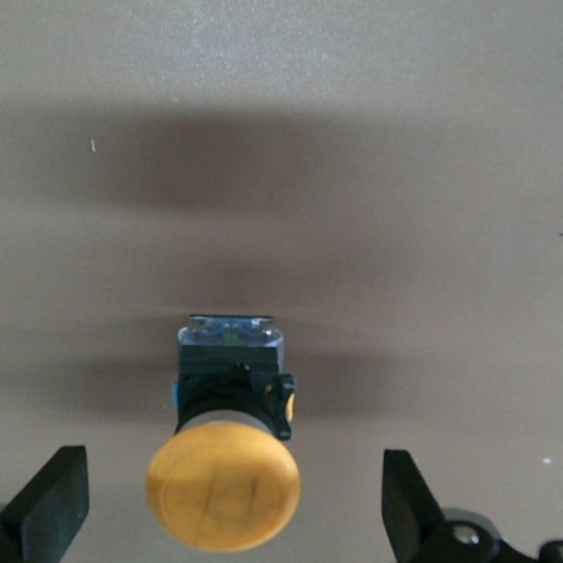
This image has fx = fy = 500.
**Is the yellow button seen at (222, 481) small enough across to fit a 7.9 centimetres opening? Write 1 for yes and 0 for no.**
1

